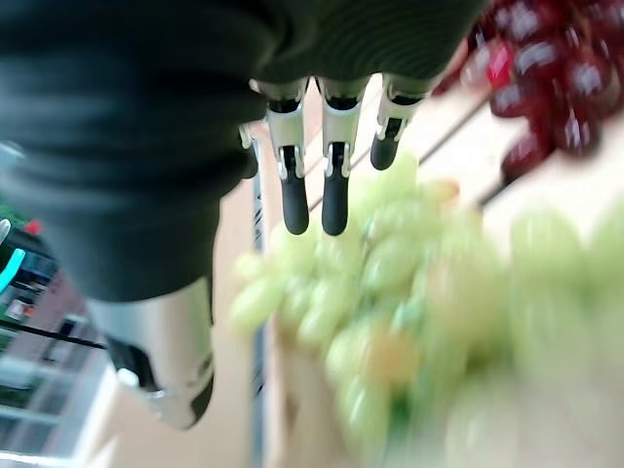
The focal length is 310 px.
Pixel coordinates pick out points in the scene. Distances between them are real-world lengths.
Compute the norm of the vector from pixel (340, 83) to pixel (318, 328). The distance is about 12.1 centimetres.
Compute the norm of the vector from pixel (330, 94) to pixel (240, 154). The distance is about 6.6 centimetres.
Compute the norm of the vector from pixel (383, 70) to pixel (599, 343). The distance is about 15.6 centimetres.
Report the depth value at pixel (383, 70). I'd estimate 8.1 centimetres.
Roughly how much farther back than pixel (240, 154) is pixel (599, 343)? It's 7.7 centimetres deeper.
